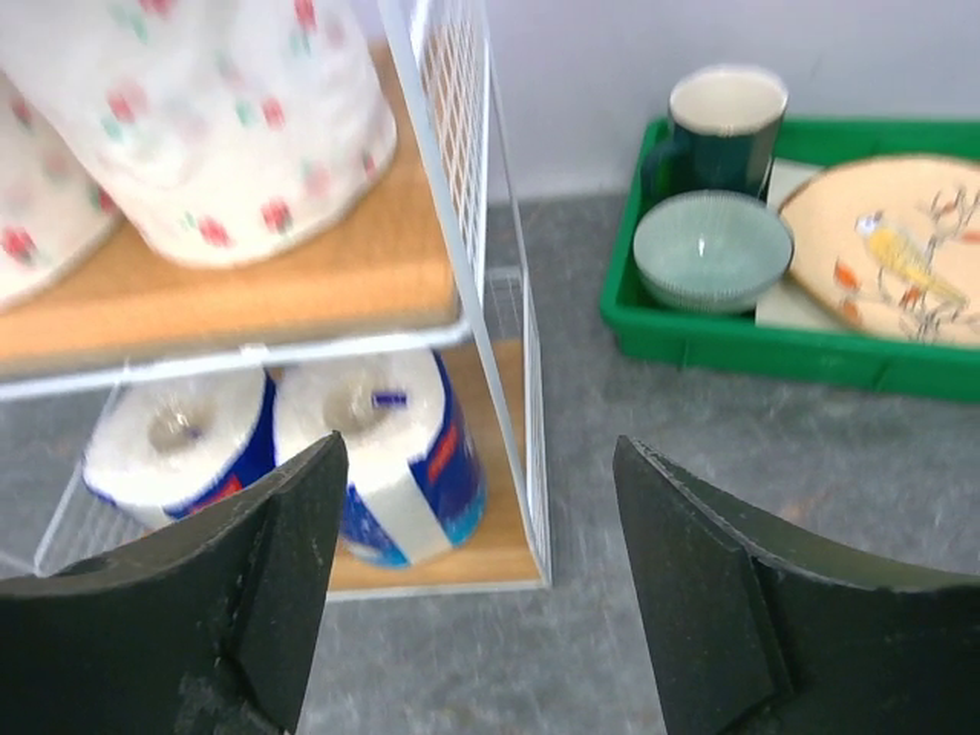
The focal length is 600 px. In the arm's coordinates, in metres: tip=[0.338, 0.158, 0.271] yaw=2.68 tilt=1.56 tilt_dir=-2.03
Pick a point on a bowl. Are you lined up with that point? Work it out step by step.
Bowl: at (709, 248)
Spot straight below the gripper: (569, 681)
Error right in the image: about 0.138 m
Error up in the image: about 0.280 m
Image right, in the arm's axes = (cos(yaw), sin(yaw)) = (cos(2.68), sin(2.68)) = (-0.895, 0.445)
Image up, in the arm's axes = (-sin(yaw), cos(yaw)) = (-0.445, -0.895)
Move = error right * image right + error up * image up = 0.138 * (-0.895, 0.445) + 0.280 * (-0.445, -0.895) = (-0.248, -0.189) m
Goal = tip + move = (0.338, 0.158) + (-0.248, -0.189) = (0.090, -0.031) m
Length of the move = sqrt((-0.248)^2 + (-0.189)^2) = 0.312 m
Lined up (within 0.02 m)? 0.312 >= 0.02, so no
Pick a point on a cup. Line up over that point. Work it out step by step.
Cup: at (726, 107)
Spot straight below the gripper: (569, 681)
Error right in the image: about 0.167 m
Error up in the image: about 0.368 m
Image right, in the arm's axes = (cos(yaw), sin(yaw)) = (cos(2.68), sin(2.68)) = (-0.895, 0.445)
Image up, in the arm's axes = (-sin(yaw), cos(yaw)) = (-0.445, -0.895)
Move = error right * image right + error up * image up = 0.167 * (-0.895, 0.445) + 0.368 * (-0.445, -0.895) = (-0.313, -0.255) m
Goal = tip + move = (0.338, 0.158) + (-0.313, -0.255) = (0.025, -0.097) m
Length of the move = sqrt((-0.313)^2 + (-0.255)^2) = 0.404 m
Lined up before the move (within 0.02 m)? 0.404 >= 0.02, so no
